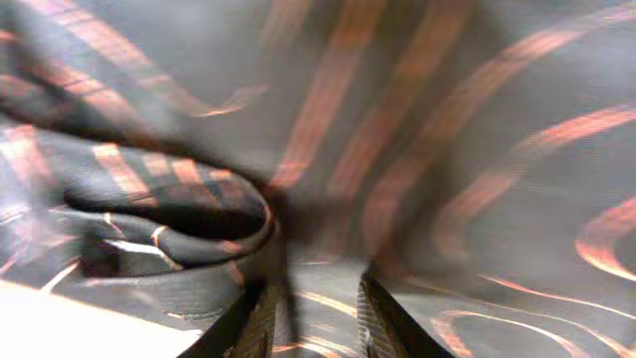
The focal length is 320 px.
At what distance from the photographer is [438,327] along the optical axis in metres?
0.101

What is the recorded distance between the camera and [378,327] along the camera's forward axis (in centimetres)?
7.5

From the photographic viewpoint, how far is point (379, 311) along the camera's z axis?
7.4cm

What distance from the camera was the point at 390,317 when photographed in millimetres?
69

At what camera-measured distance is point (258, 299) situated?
80 mm

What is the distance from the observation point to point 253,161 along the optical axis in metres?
0.087
